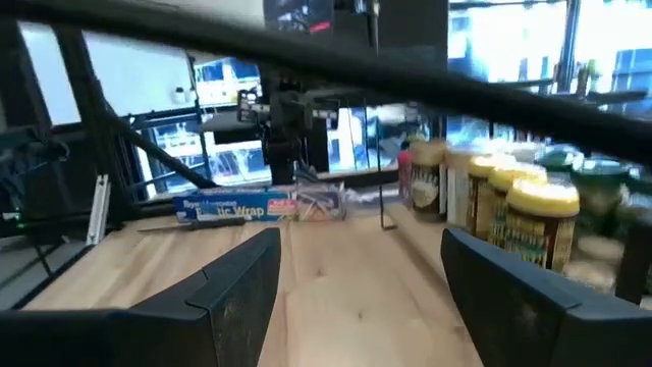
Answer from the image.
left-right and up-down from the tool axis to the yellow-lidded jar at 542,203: Right: 148mm / down: 44mm
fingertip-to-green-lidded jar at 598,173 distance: 299mm
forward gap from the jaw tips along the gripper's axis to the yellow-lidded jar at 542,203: 132mm
